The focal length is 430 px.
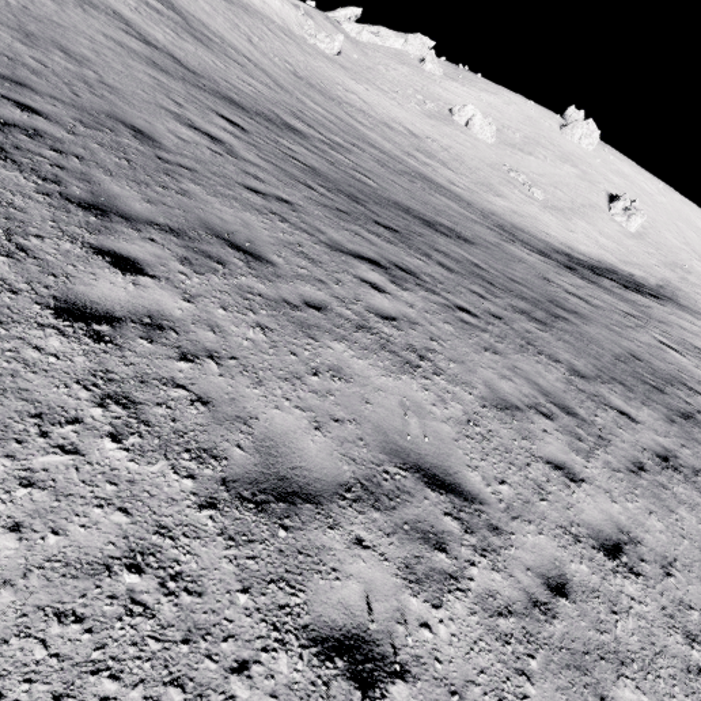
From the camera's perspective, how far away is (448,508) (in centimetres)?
399

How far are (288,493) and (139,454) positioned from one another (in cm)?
108

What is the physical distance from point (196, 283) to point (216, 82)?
16064mm

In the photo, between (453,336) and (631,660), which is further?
(453,336)

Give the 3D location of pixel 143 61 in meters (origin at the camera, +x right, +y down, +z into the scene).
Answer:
(-6.28, -8.76, 13.51)

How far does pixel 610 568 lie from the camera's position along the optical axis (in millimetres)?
4515

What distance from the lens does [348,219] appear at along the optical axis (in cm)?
1054

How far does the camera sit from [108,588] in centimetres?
224

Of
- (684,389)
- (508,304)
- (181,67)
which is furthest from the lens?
(181,67)

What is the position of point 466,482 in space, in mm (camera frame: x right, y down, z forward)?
(1198, 1367, 4427)

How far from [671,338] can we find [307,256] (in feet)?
69.6

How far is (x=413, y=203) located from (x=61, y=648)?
18.7 meters

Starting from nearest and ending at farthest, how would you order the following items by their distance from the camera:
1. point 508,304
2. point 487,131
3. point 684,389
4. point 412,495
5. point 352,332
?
point 412,495 < point 352,332 < point 508,304 < point 684,389 < point 487,131

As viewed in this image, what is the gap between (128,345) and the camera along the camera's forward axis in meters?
3.63

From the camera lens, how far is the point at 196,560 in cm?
256

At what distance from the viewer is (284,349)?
4.67 metres

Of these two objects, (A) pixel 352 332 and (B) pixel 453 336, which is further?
(B) pixel 453 336

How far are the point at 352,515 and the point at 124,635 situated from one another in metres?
1.70

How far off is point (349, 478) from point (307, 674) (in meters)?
1.49

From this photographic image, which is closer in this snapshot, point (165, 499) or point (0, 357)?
point (165, 499)

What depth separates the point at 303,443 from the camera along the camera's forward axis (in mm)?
3715

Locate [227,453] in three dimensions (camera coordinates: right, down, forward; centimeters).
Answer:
(-92, 77, 325)

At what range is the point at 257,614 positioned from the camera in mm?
2490
